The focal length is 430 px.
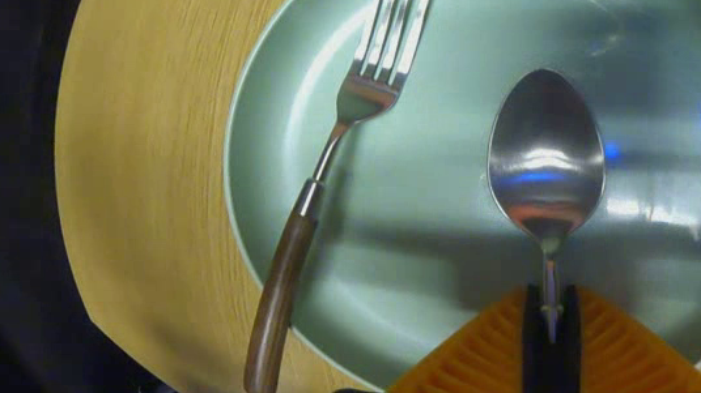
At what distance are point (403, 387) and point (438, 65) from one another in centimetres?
12.7

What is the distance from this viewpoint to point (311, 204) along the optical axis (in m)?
0.17

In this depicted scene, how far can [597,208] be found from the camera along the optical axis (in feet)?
0.41

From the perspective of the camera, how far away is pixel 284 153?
0.611 feet

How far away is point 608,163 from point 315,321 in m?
0.14

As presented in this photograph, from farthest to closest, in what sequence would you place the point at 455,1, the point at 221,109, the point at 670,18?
the point at 221,109 → the point at 455,1 → the point at 670,18

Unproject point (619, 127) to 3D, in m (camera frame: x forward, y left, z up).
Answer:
(0.123, -0.091, 0.026)

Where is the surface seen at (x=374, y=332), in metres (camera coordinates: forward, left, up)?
(0.180, -0.005, -0.067)

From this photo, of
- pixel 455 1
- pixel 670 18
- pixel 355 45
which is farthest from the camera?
pixel 355 45

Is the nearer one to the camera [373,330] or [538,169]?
[538,169]

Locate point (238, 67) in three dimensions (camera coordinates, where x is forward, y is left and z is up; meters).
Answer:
(0.217, 0.065, 0.072)

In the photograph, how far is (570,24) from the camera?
12.5 cm

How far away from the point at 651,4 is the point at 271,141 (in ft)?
0.53

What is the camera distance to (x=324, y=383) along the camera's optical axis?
22.1 cm

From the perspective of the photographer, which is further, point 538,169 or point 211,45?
point 211,45

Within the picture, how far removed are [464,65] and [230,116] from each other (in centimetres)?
10.0

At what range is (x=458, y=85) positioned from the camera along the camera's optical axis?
0.15 m

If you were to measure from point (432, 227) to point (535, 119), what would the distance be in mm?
64

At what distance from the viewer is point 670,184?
117 millimetres

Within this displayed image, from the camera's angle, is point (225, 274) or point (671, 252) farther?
point (225, 274)

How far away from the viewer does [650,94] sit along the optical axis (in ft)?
0.38

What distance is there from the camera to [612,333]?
0.325 ft

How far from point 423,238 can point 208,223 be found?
135 millimetres
